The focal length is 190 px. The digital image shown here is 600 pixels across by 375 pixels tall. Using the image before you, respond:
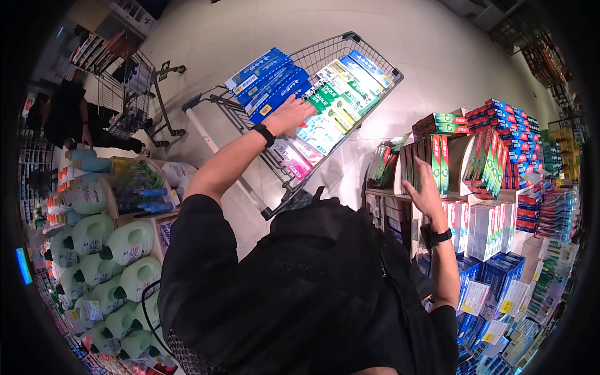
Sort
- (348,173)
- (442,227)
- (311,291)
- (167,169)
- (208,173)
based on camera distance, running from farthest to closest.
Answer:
(348,173) > (167,169) > (442,227) > (208,173) > (311,291)

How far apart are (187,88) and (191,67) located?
0.27 m

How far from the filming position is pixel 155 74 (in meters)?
1.10

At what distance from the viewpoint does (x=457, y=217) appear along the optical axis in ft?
1.88

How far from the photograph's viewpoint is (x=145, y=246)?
671 mm

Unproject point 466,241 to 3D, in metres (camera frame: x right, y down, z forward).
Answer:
(0.690, 0.233, 0.559)

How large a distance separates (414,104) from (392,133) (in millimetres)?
423

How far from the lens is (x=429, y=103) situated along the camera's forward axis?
1.52 m

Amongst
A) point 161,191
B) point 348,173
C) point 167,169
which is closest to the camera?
point 161,191

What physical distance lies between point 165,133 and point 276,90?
5.494ft

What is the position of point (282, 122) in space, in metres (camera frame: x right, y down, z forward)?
(-0.049, -0.160, 0.464)

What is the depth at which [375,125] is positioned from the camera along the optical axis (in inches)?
61.55

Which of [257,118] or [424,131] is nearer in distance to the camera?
[257,118]

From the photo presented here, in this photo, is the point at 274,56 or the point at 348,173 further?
the point at 348,173

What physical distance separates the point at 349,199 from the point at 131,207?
1519mm

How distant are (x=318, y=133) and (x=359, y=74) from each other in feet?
1.29

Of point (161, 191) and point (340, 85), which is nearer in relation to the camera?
point (340, 85)

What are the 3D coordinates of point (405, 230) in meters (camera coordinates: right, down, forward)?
(0.537, 0.233, 0.879)

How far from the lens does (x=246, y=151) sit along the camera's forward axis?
1.278 ft

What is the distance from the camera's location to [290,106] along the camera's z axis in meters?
0.50

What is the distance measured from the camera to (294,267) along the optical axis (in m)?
0.22

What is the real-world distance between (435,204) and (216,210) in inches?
19.45

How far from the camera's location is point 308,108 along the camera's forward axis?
53.5 centimetres
